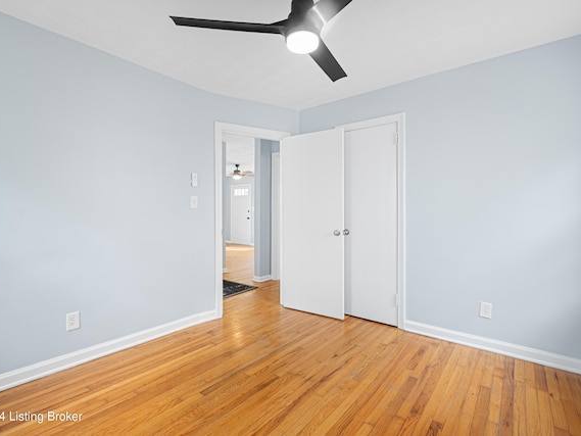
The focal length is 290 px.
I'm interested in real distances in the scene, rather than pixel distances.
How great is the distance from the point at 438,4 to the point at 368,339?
2.55 metres

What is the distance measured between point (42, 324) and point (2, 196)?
902 millimetres

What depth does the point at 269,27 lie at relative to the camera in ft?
4.76

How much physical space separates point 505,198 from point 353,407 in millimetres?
1954

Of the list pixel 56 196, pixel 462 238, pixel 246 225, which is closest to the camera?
pixel 56 196

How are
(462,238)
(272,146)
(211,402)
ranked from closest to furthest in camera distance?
(211,402)
(462,238)
(272,146)

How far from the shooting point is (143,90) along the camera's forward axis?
2.60 meters

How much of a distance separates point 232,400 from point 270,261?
3094 mm

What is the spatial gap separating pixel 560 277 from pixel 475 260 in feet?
1.78

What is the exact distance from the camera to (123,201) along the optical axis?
249 centimetres

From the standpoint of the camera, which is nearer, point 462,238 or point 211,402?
point 211,402

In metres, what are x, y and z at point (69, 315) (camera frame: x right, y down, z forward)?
(-1.63, 0.72, 2.21)

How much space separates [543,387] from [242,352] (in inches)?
83.6

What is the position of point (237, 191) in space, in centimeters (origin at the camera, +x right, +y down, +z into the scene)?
(-187, -94, 1046)

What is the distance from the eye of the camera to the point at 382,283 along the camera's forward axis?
3.01 metres

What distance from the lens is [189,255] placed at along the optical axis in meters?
2.97

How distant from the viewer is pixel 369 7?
1.78m

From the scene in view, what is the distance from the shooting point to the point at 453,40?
213 cm

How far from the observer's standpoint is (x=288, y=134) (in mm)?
3646

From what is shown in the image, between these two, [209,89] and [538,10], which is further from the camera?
[209,89]

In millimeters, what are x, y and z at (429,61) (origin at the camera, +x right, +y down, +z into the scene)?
(1161, -1302, 2440)

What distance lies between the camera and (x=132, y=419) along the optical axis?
5.44 feet

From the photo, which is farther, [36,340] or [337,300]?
[337,300]
